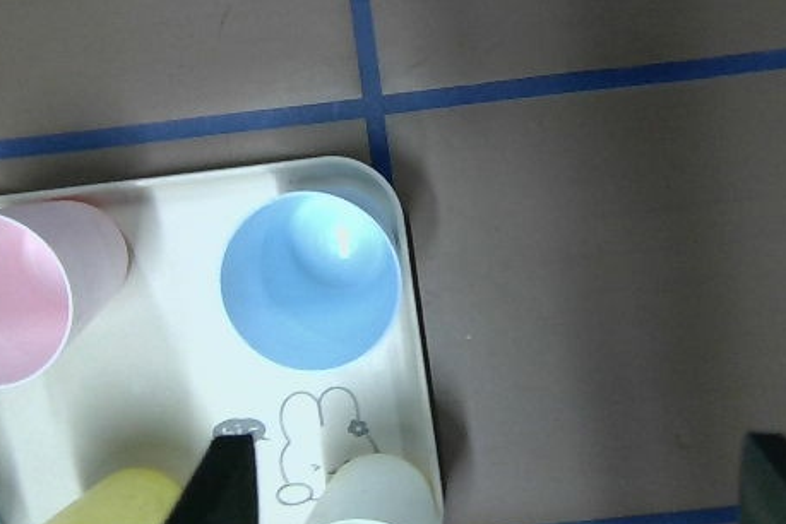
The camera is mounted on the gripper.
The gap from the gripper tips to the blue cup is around 25.9 centimetres.
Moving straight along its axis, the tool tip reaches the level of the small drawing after 25.2 centimetres.
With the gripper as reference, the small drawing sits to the left.
